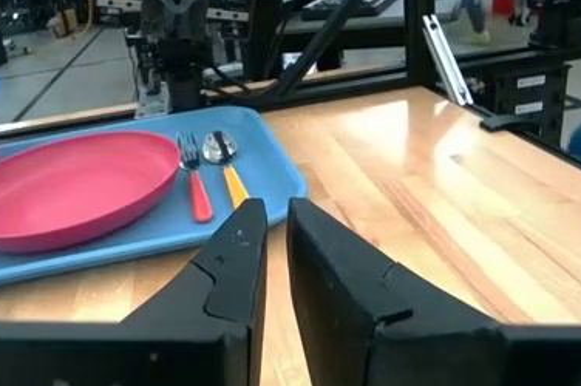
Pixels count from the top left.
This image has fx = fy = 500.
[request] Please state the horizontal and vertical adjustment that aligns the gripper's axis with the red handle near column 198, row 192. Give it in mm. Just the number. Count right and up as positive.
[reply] (-42, -173)
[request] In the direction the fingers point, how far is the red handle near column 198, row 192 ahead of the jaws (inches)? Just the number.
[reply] 14.8
